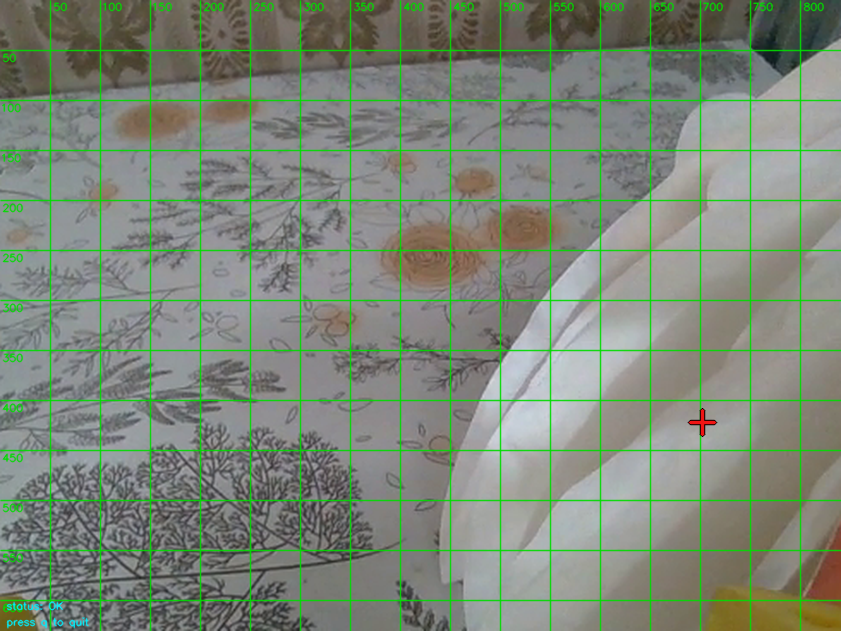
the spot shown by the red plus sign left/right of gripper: right
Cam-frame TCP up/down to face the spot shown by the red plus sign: up
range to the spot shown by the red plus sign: 11.4 centimeters
